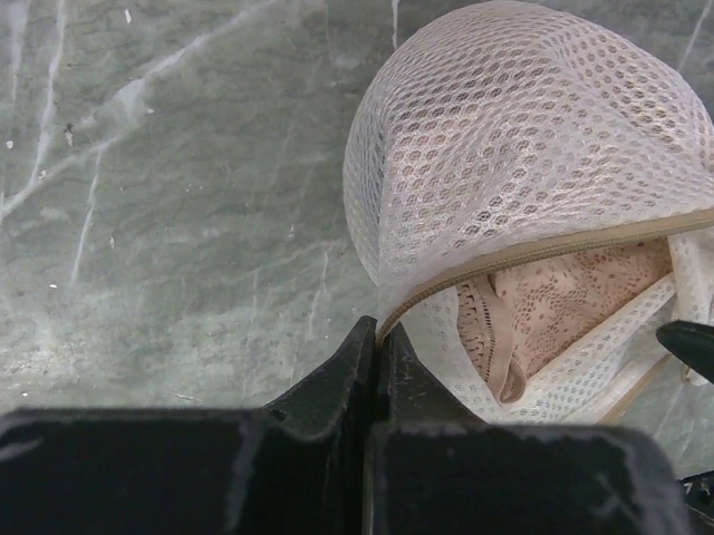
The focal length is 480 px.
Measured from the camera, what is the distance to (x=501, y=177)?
124 mm

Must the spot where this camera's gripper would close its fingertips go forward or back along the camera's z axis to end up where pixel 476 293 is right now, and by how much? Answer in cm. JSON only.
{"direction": "forward", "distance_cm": 2.4}

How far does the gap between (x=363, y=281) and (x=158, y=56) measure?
0.133 meters

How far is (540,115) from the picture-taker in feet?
0.428

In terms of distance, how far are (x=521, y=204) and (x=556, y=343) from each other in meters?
0.099

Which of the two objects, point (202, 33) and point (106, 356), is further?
point (106, 356)

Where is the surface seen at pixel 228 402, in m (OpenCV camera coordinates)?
(-0.063, 0.067, 0.244)

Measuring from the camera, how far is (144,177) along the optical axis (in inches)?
8.34

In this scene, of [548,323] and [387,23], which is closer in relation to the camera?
[548,323]

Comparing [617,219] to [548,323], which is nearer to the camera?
[617,219]

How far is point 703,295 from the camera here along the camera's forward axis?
192 mm

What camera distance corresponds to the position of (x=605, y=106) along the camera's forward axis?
0.435ft

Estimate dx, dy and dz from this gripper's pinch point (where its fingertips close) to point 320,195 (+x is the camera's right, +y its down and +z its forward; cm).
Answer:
(-2.5, -5.3, 8.3)

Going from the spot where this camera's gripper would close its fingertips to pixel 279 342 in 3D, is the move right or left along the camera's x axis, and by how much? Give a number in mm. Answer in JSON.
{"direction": "left", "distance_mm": 46}

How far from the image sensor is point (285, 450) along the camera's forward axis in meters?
0.040

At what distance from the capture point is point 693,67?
10.54 inches

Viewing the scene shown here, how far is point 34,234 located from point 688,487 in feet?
1.523

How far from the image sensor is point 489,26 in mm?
160

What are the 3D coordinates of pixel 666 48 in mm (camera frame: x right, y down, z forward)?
(179, -127, 260)

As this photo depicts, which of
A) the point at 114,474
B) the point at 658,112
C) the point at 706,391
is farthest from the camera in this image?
the point at 706,391

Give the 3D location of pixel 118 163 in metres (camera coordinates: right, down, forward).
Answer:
(-0.098, -0.043, 0.208)

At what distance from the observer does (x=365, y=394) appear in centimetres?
8.8

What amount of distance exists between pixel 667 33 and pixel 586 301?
0.589 feet

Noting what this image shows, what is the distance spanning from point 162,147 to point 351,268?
0.328 feet

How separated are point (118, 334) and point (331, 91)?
0.476 ft

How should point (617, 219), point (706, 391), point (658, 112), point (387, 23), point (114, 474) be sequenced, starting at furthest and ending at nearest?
point (706, 391) > point (387, 23) > point (658, 112) > point (617, 219) > point (114, 474)

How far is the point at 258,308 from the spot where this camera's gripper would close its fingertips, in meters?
0.104
